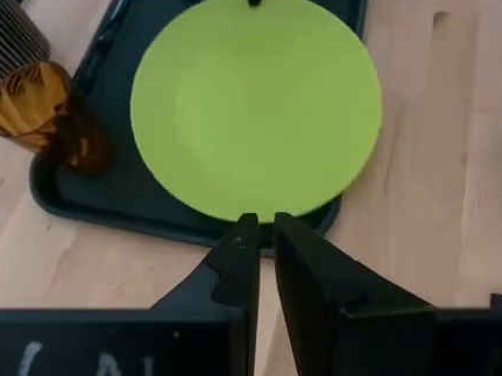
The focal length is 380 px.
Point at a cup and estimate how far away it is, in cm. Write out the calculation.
Pixel: (40, 86)
Endpoints: (38, 153), (71, 85)
Size in the image = sqrt((71 - 38)^2 + (153 - 85)^2) = 76 px
True size ≈ 7.8 cm
Distance from the camera = focal length * true size / size in the image = 380 * 7.8 / 76 = 39.0 cm
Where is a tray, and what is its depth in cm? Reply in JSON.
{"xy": [120, 200], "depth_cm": 42.2}
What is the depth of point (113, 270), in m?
0.396
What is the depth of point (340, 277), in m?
0.068
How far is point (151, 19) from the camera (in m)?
0.542
